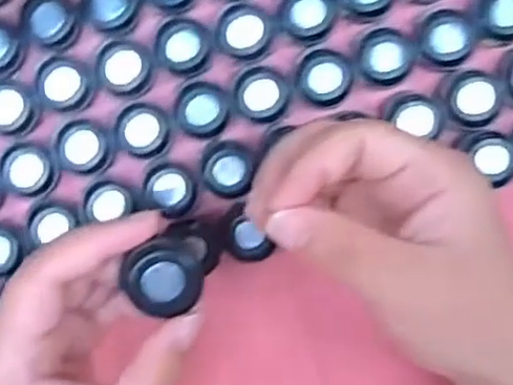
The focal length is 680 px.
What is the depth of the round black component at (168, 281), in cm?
24.0
